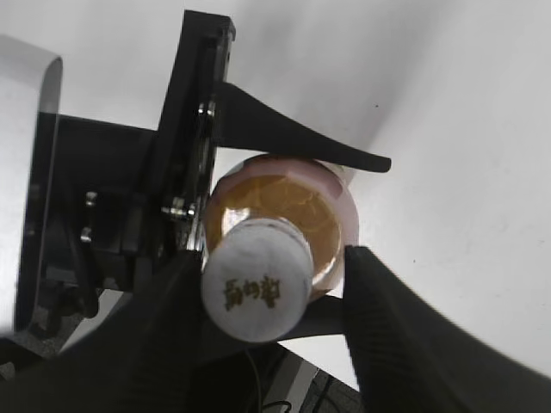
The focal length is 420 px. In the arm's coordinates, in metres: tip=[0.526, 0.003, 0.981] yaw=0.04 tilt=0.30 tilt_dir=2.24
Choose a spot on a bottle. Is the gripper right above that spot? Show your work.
Bottle: pixel (261, 292)
Going straight down, the gripper lands at: (273, 279)
Gap right in the picture ≈ -0.001 m
Gap up in the picture ≈ 0.002 m
Picture right, in the arm's axes = (cos(yaw), sin(yaw)) = (cos(0.04), sin(0.04)) = (0.999, 0.040)
Picture up, in the arm's axes = (-sin(yaw), cos(yaw)) = (-0.040, 0.999)
Move = gap right × picture right + gap up × picture up = -0.001 × (0.999, 0.040) + 0.002 × (-0.040, 0.999) = (-0.001, 0.002) m
Target = tip + move = (0.526, 0.003) + (-0.001, 0.002) = (0.525, 0.005) m
Length of the move = √((-0.001)² + 0.002²) = 0.002 m
Lined up (within 0.02 m)? 0.002 < 0.02, so yes
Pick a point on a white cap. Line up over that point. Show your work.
White cap: pixel (259, 271)
Going straight down, the gripper lands at: (273, 279)
Gap right in the picture ≈ -0.001 m
Gap up in the picture ≈ 0.007 m
Picture right, in the arm's axes = (cos(yaw), sin(yaw)) = (cos(0.04), sin(0.04)) = (0.999, 0.040)
Picture up, in the arm's axes = (-sin(yaw), cos(yaw)) = (-0.040, 0.999)
Move = gap right × picture right + gap up × picture up = -0.001 × (0.999, 0.040) + 0.007 × (-0.040, 0.999) = (-0.001, 0.007) m
Target = tip + move = (0.526, 0.003) + (-0.001, 0.007) = (0.525, 0.010) m
Length of the move = √((-0.001)² + 0.007²) = 0.007 m
Lined up already (within 0.02 m)? 0.007 < 0.02, so yes
